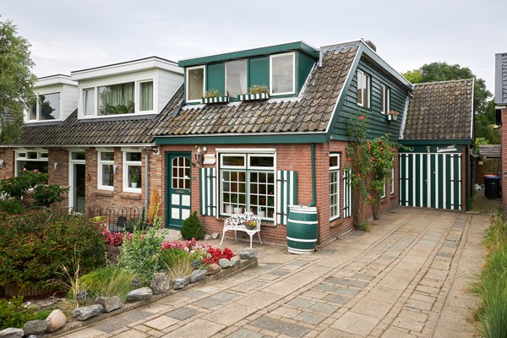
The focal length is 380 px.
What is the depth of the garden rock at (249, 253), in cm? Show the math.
Opposite edges: (238, 253), (257, 253)
True size: about 35.4 cm
Size in pixels = 257 - 238 = 19 px
Distance from the camera = focal length * true size / size in pixels = 380 * 35.4 / 19 = 708.0 cm
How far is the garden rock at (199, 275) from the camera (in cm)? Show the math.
Opposite edges: (189, 277), (207, 273)
True size: about 30.7 cm
Size in pixels = sqrt((207 - 189)^2 + (277 - 273)^2) = 18 px
Distance from the camera = focal length * true size / size in pixels = 380 * 30.7 / 18 = 648.1 cm
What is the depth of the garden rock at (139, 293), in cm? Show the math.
Opposite edges: (126, 296), (152, 292)
True size: about 37.7 cm
Size in pixels = sqrt((152 - 126)^2 + (296 - 292)^2) = 26 px
Distance from the camera = focal length * true size / size in pixels = 380 * 37.7 / 26 = 551.0 cm
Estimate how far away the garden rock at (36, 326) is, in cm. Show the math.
Opposite edges: (22, 328), (48, 324)
True size: about 29.0 cm
Size in pixels = sqrt((48 - 22)^2 + (328 - 324)^2) = 26 px
Distance from the camera = focal length * true size / size in pixels = 380 * 29.0 / 26 = 423.8 cm
